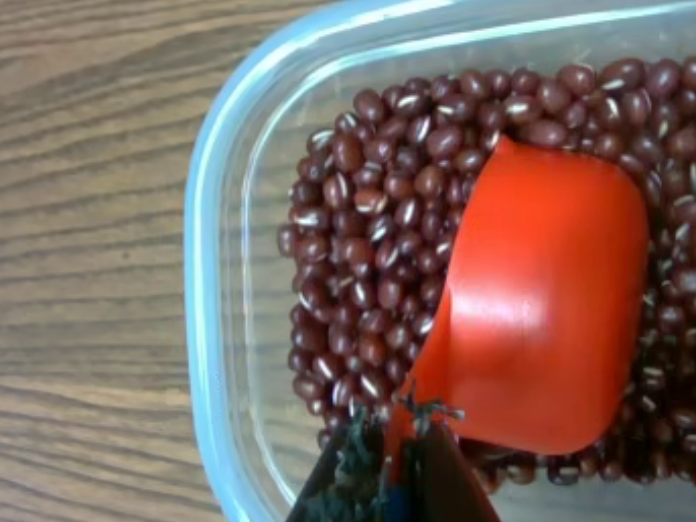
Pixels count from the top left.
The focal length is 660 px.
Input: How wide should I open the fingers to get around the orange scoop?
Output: 0.036 metres
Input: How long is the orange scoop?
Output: 0.055 metres
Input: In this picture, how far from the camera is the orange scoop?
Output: 0.111 metres
